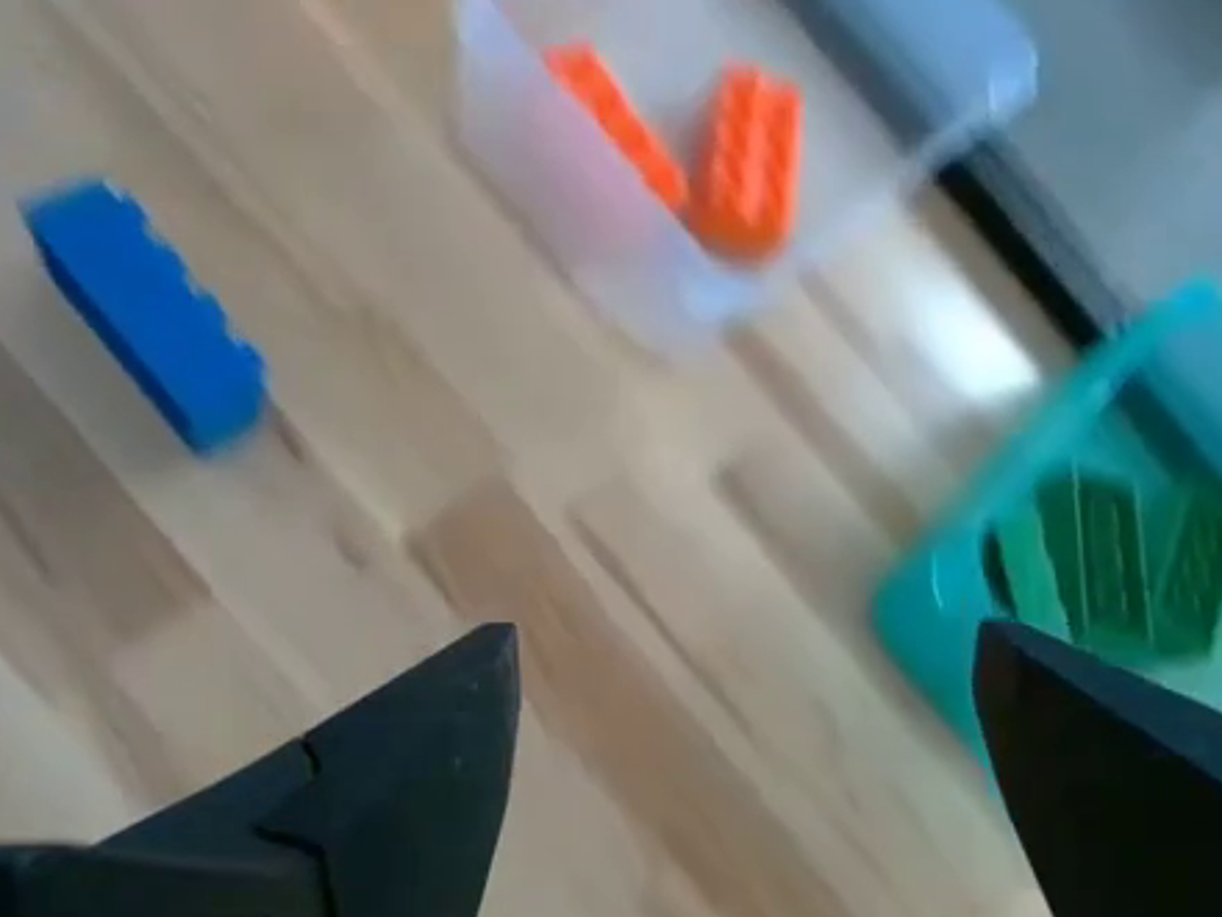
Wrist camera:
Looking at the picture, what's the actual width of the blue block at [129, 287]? about 0.026 m
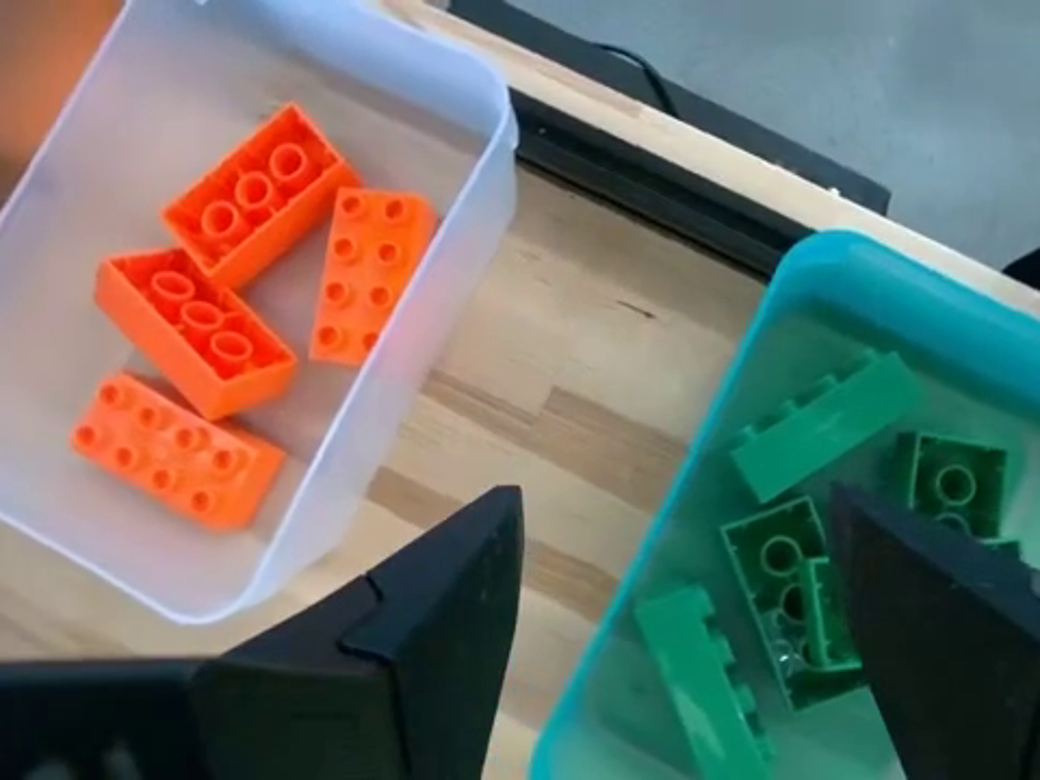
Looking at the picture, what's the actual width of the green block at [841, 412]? about 0.023 m
